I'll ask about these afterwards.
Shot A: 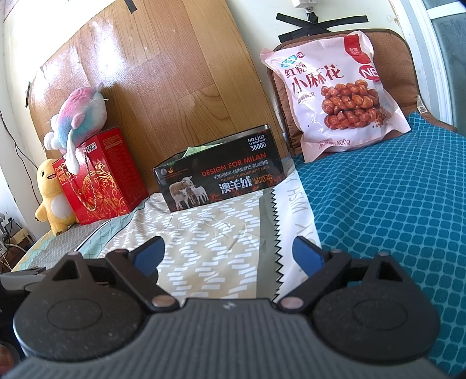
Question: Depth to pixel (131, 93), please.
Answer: 45.5 centimetres, roughly.

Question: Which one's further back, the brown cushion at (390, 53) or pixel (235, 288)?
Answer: Looks like the brown cushion at (390, 53).

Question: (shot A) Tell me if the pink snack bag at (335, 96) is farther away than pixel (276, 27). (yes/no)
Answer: no

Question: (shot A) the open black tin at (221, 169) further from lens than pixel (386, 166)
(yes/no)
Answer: yes

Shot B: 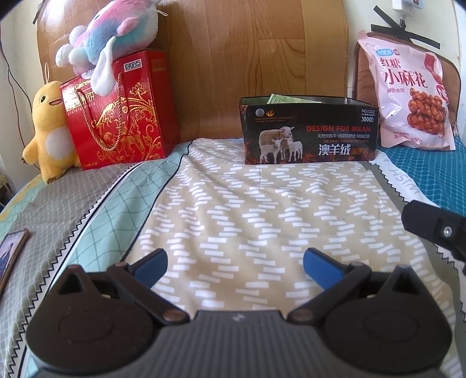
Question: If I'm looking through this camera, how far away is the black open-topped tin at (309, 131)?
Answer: That's 26.6 centimetres.

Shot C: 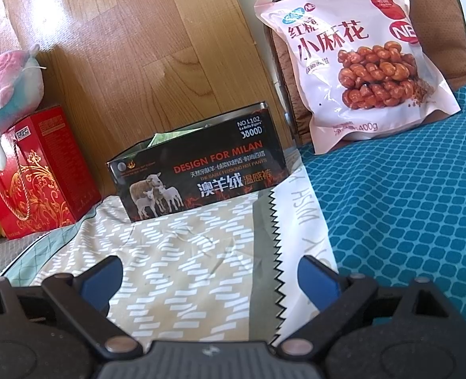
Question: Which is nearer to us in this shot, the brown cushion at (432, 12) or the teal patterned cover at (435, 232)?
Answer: The teal patterned cover is in front.

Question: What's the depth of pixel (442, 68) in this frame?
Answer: Roughly 37.0 centimetres from the viewpoint.

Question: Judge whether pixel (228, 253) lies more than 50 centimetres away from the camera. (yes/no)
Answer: no

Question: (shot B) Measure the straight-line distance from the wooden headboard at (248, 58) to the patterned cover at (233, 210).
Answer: Around 30.9 centimetres.

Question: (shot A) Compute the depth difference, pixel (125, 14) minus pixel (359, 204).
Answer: About 17.4 centimetres further away.

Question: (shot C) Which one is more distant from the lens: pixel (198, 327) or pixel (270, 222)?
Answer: That would be pixel (270, 222).

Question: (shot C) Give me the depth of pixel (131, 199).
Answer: Pixel (131, 199) sits about 34.6 centimetres away.

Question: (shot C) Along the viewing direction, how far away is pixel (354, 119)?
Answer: Pixel (354, 119) sits about 33.0 centimetres away.

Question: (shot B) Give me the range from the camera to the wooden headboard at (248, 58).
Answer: Roughly 34.7 centimetres from the viewpoint.

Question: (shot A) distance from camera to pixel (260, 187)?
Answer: Depth: 32.9 centimetres.

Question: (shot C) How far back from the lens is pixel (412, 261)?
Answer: Roughly 15.4 centimetres from the viewpoint.

